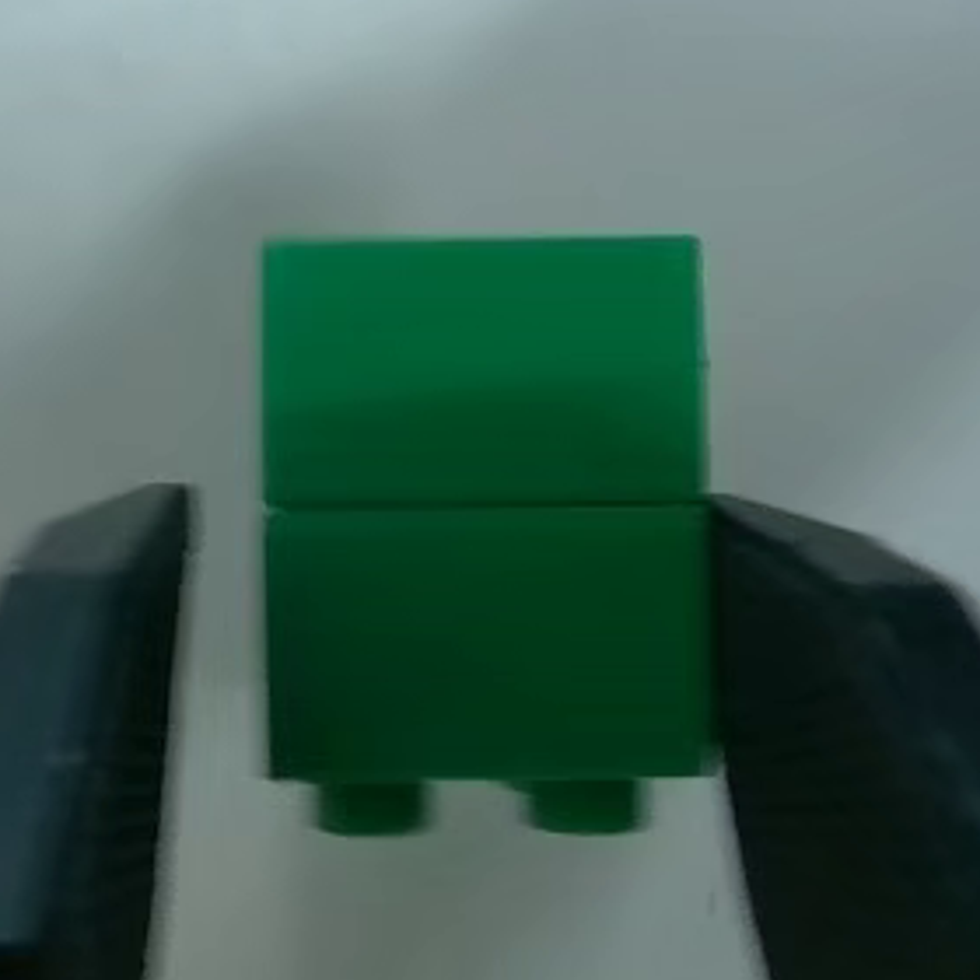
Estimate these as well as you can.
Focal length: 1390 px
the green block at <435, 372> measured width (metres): 0.019
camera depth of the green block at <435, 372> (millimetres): 98
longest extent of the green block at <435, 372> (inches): 1.2
